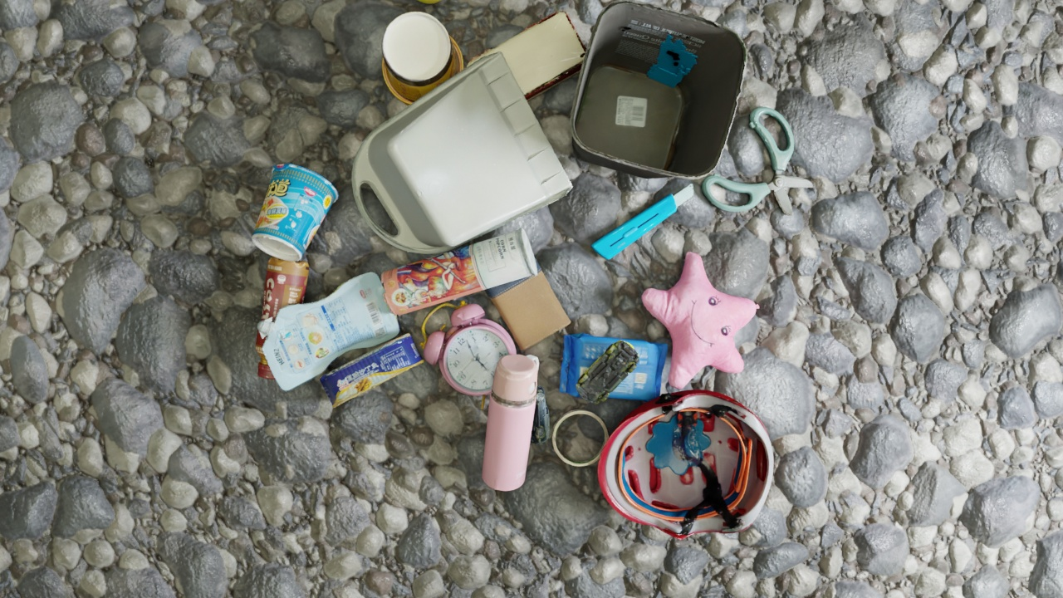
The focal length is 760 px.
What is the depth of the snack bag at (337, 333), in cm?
109.2
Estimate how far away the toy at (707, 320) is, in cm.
112.9
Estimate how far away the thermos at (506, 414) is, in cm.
109.9
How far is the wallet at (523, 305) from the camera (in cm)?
113.6
